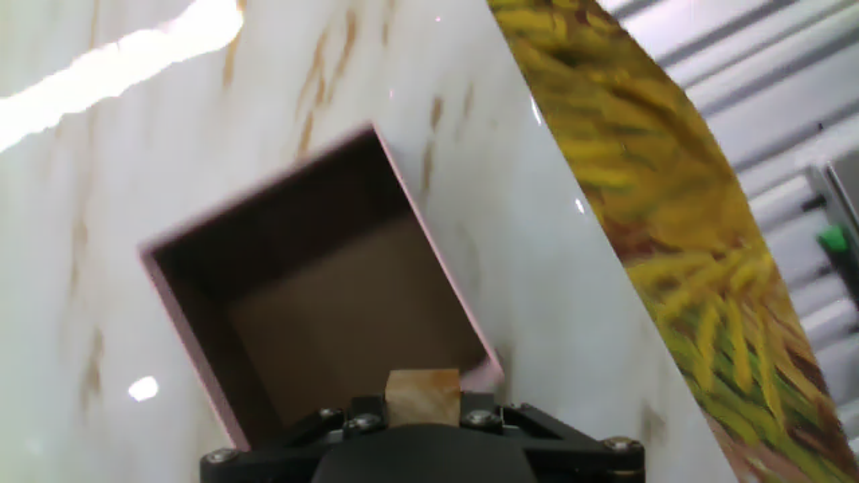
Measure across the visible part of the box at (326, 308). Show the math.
Actual span: about 15.3 cm
Edge pixels: (200, 374), (436, 251)
Span in the image = sqrt((436 - 200)^2 + (374 - 251)^2) = 266 px
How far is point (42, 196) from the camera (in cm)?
39.6
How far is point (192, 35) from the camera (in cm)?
39.3
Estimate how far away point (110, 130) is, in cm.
39.4
